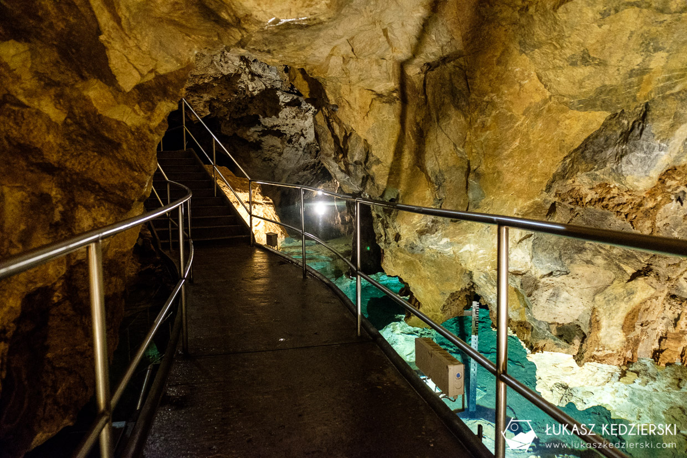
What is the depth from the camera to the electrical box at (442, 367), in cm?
212.1
